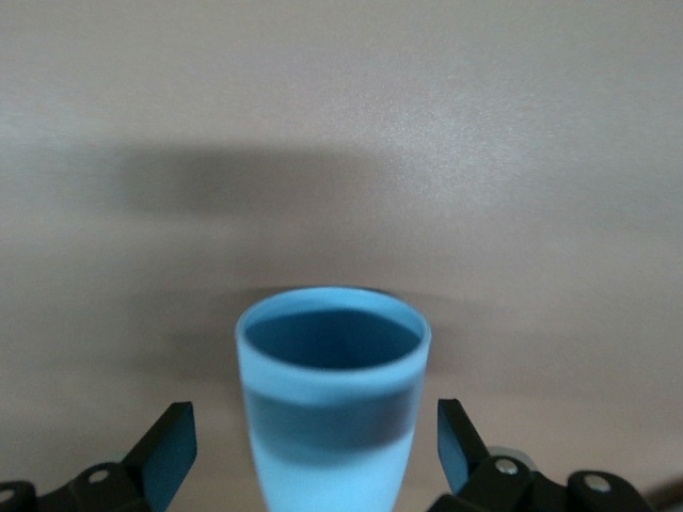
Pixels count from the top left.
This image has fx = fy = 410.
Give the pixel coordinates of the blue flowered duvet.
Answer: I don't see the blue flowered duvet anywhere in the frame.
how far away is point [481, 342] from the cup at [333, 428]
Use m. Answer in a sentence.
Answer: I get 0.089 metres.
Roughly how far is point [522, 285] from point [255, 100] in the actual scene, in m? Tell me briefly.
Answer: roughly 0.150 metres
